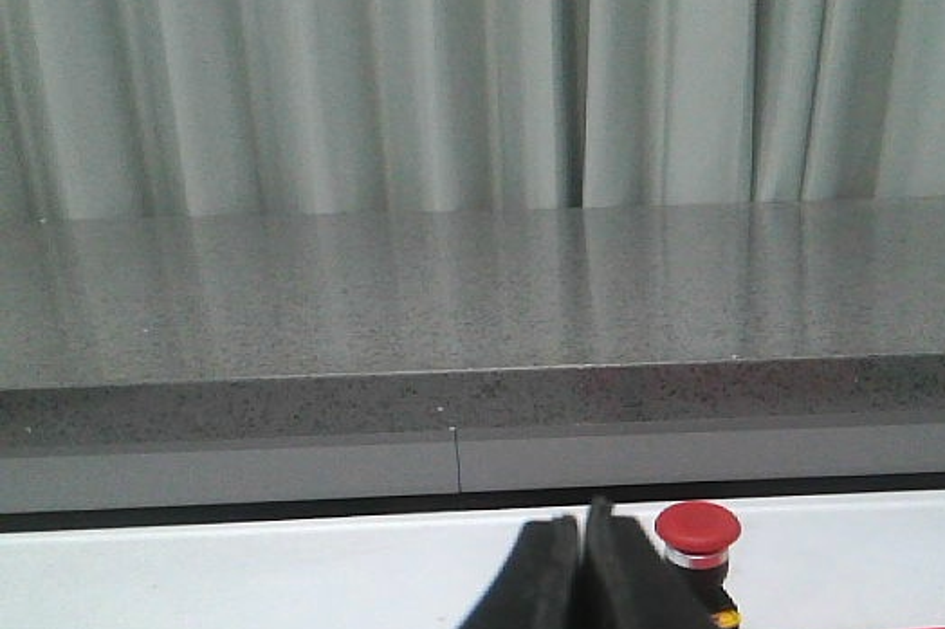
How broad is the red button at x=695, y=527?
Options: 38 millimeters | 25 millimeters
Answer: 38 millimeters
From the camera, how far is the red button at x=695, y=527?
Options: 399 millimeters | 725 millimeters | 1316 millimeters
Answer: 399 millimeters
